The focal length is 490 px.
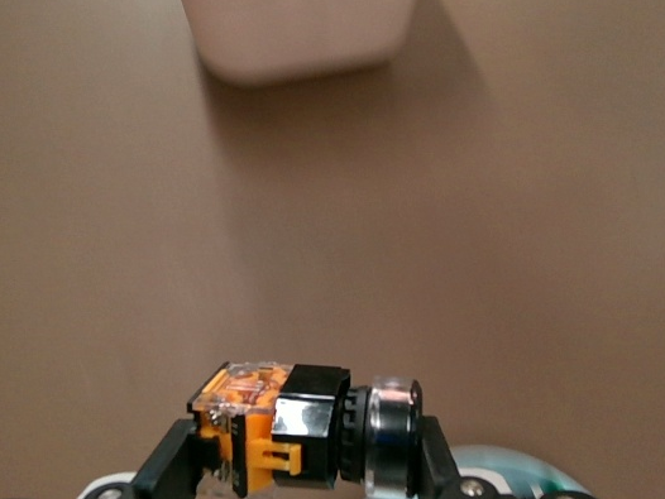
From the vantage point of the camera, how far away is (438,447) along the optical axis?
133mm

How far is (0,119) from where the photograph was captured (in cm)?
42.3

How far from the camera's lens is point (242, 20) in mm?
363

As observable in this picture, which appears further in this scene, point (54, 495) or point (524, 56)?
point (524, 56)

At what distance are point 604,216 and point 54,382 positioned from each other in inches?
16.56

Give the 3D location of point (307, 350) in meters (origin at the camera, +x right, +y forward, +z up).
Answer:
(-0.017, 0.332, -0.068)

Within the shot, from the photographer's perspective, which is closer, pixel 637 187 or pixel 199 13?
pixel 199 13

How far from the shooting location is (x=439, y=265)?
0.364m

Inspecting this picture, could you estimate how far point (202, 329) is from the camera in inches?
13.30

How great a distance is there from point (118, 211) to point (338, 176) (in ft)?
0.575

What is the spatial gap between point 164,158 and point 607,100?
0.401m

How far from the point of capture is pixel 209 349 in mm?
331

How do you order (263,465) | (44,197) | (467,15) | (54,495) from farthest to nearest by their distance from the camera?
(467,15), (44,197), (54,495), (263,465)

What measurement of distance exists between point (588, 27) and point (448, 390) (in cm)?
41.3

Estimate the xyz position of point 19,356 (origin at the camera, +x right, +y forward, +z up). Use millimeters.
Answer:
(-209, 326, -72)

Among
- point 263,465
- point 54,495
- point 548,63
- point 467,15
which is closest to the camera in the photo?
point 263,465

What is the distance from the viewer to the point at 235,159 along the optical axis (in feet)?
1.338

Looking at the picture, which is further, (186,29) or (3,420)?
(186,29)

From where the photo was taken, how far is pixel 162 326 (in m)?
0.338

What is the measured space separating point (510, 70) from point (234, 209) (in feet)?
0.967

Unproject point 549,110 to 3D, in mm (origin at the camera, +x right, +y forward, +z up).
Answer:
(197, 441, 126)

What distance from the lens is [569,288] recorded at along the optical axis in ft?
1.171

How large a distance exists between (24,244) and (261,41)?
23.8cm
